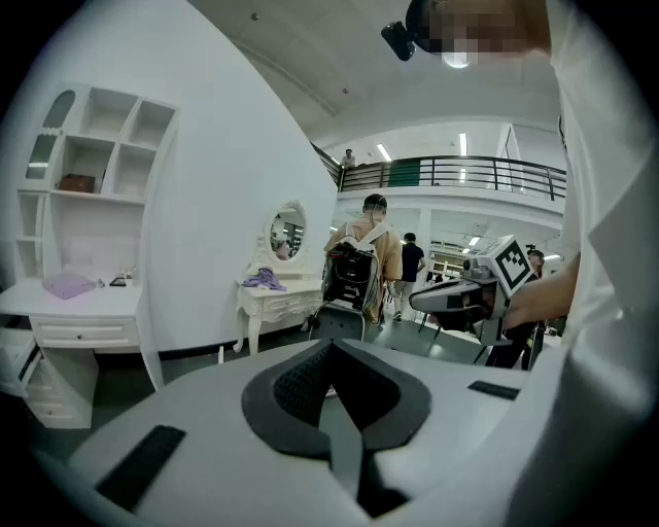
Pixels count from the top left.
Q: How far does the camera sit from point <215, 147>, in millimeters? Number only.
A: 904
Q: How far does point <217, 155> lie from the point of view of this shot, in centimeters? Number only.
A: 93.9
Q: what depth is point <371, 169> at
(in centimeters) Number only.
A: 399.2
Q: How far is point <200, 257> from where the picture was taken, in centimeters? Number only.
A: 103.1
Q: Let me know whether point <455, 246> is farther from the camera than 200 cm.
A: Yes
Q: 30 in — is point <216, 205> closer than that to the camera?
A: No
